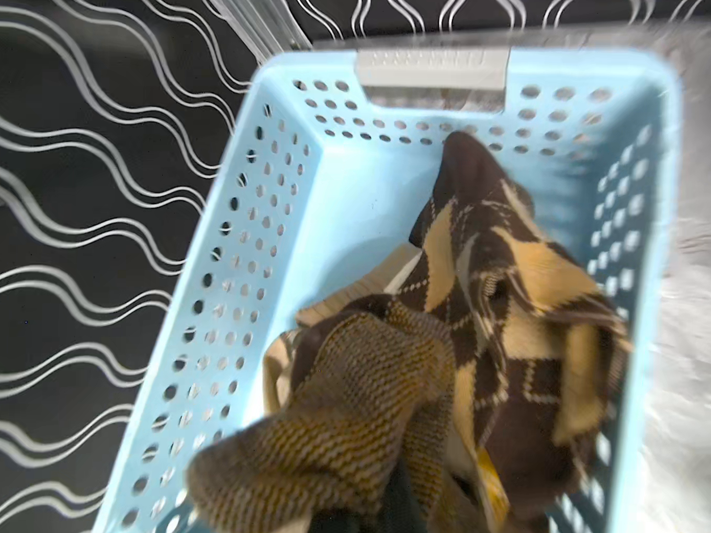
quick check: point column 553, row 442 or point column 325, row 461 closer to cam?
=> Point column 325, row 461 is nearer.
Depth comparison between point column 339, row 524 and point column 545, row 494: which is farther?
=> Point column 545, row 494, it's more distant.
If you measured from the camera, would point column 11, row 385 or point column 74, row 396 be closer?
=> Point column 11, row 385 is in front.
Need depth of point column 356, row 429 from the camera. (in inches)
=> About 3.1 inches.
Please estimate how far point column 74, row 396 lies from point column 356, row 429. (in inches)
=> Somewhere around 9.9 inches.
